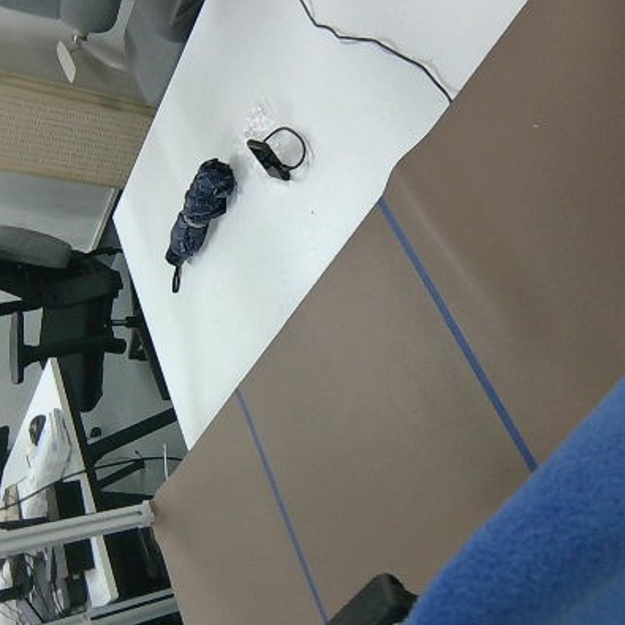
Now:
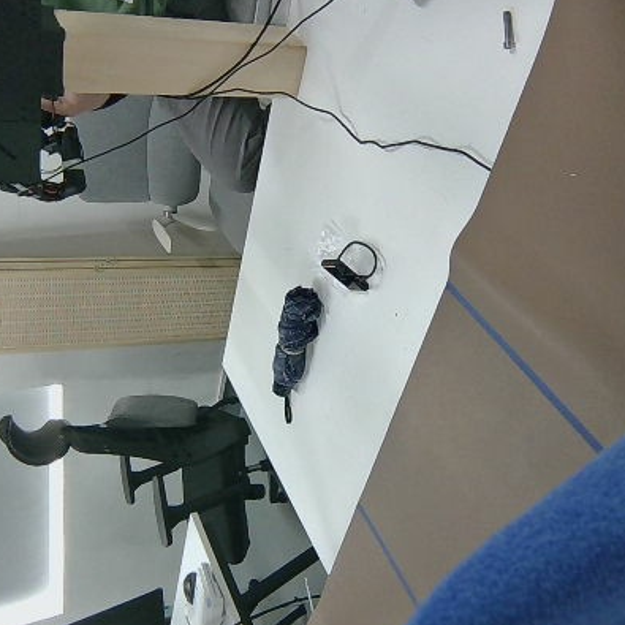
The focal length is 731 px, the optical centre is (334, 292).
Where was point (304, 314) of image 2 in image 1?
[216, 188]
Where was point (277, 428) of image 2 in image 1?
[161, 294]
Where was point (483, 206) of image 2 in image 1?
[437, 132]
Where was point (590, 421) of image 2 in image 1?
[489, 363]
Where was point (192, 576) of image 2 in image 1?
[40, 419]
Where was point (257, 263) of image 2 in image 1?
[173, 122]
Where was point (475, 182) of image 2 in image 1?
[430, 103]
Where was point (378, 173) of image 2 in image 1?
[328, 63]
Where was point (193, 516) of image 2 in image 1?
[52, 361]
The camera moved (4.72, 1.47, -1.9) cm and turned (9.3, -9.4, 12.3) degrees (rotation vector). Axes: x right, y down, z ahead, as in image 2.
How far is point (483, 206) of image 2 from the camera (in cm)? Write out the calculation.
Match in image 1: (437, 132)
Lens distortion: small
Without the rotation = (437, 132) rotated by (-9.3, 9.4, -12.3) degrees = (534, 218)
Disparity in x = 534 − 483 = 51 px
Pixels from centre = 534 − 334 = 200 px
Depth = (focal length × move right − pixels from centre × move ahead) ÷ disparity = (731 × 4.72 − 200 × (-1.9)) ÷ 51 = (3450.32 − (-380)) ÷ 51 = 3830.32 ÷ 51 = 75.1 cm
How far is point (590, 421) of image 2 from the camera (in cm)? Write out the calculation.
Match in image 1: (489, 363)
Lens distortion: small
Without the rotation = (489, 363) rotated by (-9.3, 9.4, -12.3) degrees = (652, 441)
Disparity in x = 652 − 590 = 62 px
Pixels from centre = 652 − 334 = 318 px
Depth = (focal length × move right − pixels from centre × move ahead) ÷ disparity = (731 × 4.72 − 318 × (-1.9)) ÷ 62 = (3450.32 − (-604.2)) ÷ 62 = 4054.52 ÷ 62 = 65.4 cm
